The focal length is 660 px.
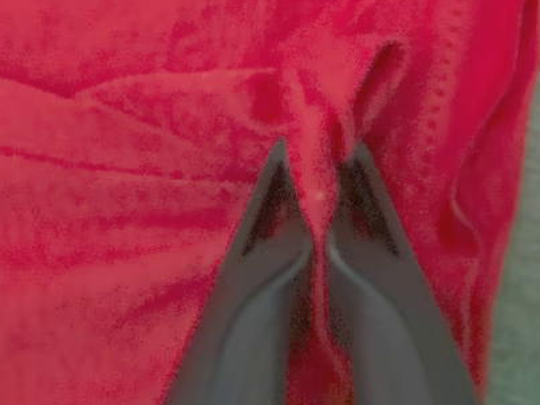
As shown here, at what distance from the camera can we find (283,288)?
0.256ft

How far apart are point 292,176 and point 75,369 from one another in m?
0.043

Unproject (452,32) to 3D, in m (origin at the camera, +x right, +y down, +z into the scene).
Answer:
(0.027, -0.025, 0.094)

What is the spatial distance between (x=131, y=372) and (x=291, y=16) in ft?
0.191

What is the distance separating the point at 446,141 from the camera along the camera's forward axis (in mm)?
93

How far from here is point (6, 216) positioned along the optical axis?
10.3 centimetres

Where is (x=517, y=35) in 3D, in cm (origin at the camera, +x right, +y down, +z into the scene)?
(3.7, -2.5, 9.3)

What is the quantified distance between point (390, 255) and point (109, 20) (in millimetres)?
59

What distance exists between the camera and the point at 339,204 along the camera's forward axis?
0.088 meters

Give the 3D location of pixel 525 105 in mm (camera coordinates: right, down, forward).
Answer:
(37, -14, 93)

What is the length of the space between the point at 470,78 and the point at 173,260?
0.051 m

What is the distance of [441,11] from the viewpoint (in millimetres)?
95

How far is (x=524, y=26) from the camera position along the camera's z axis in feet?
0.308

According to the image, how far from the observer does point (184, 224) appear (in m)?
0.100

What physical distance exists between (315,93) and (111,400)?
5.3 cm

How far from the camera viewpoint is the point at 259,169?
0.318 ft

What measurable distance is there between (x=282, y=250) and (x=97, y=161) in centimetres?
3.5

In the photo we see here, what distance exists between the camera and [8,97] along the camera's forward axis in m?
0.104
